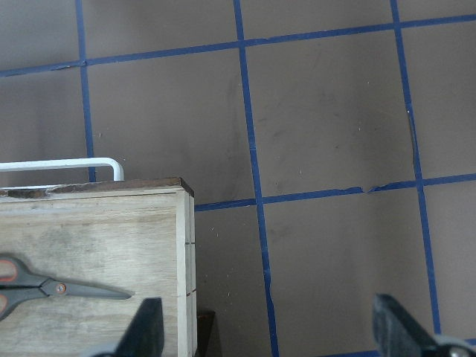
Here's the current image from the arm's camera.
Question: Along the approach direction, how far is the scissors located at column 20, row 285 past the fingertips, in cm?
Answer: 22.2 centimetres

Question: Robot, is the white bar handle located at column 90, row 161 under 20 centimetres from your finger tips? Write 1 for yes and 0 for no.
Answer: 0

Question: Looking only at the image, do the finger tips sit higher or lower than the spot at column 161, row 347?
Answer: Higher

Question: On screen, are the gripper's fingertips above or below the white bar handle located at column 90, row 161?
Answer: Below

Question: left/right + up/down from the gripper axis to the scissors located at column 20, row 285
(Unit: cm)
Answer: Left 26.4 centimetres, down 8.8 centimetres

